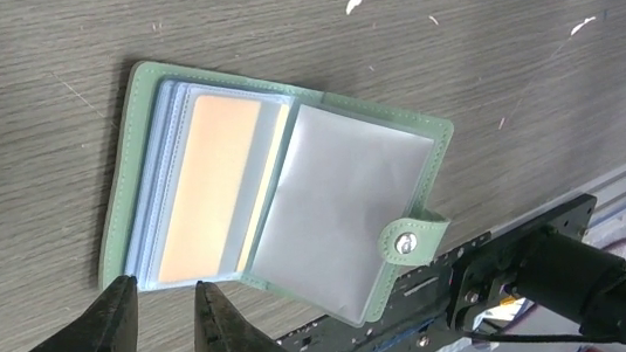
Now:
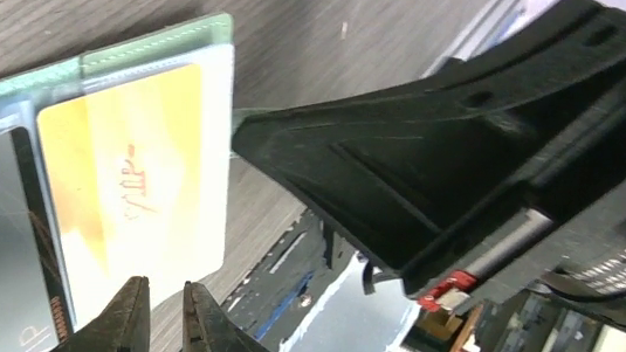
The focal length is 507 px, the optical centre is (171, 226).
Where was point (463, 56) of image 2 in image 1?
[598, 200]
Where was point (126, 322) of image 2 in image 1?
on the gripper
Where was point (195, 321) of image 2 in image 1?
on the gripper
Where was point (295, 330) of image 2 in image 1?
out of view
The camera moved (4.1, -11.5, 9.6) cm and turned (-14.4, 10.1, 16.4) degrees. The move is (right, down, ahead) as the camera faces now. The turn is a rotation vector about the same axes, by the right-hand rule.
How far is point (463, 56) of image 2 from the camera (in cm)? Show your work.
Match in image 1: (598, 200)
Lens distortion: small
With the camera's turn undone = (598, 200) rotated by (14.4, -10.1, -16.4) degrees = (448, -24)
Shift in y = -24 - 56 = -80 px
Pixels from centre = -24 - 226 = -250 px
Depth = (focal length × move down - pixels from centre × move ahead) / shift = (507 × (-11.5) - (-250) × 9.6) / (-80) = (-5830.5 - (-2400)) / (-80) = -3430.5 / (-80) = 42.9 cm
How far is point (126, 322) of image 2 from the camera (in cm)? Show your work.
Match in image 1: it moves with the camera, so can't triangulate
Depth ≈ 10.4 cm
